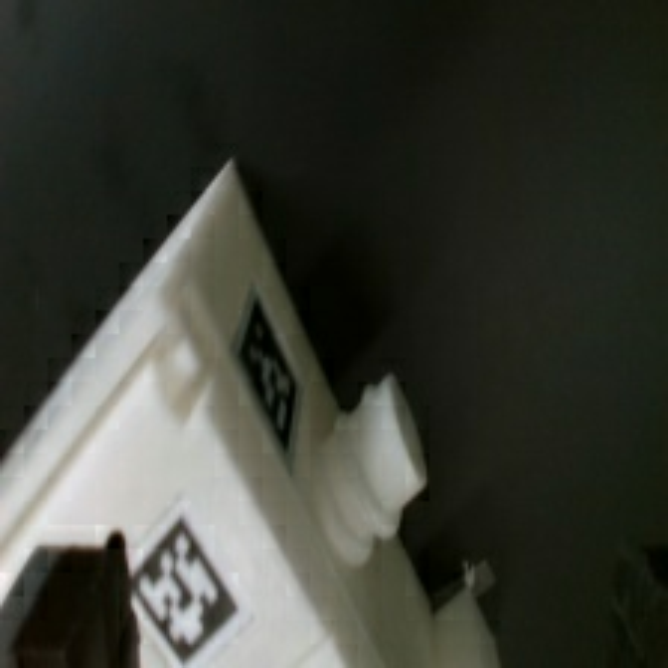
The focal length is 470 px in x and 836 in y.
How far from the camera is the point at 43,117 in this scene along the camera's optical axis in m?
0.145

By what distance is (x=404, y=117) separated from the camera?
0.140 meters

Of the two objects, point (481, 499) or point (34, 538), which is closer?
point (34, 538)

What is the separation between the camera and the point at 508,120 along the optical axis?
139 millimetres

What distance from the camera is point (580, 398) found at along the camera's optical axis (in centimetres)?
15.9

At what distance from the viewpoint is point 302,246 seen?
15.1 cm

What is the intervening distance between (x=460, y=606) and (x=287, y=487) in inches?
3.57

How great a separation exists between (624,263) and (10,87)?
192 mm

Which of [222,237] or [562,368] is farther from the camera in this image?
[562,368]

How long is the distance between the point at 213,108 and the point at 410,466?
0.083 meters

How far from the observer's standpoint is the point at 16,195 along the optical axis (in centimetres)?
15.2

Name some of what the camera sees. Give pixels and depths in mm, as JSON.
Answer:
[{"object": "stubby knob", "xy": [383, 448], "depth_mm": 125}]

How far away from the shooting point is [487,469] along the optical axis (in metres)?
0.168

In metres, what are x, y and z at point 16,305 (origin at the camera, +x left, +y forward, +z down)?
(0.110, 0.161, -0.004)

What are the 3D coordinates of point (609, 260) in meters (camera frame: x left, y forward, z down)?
(-0.084, 0.147, -0.012)

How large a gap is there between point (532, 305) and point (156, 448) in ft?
0.377

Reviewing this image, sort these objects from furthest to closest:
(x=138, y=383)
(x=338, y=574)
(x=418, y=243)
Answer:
1. (x=418, y=243)
2. (x=338, y=574)
3. (x=138, y=383)

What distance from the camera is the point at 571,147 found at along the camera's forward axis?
139 mm
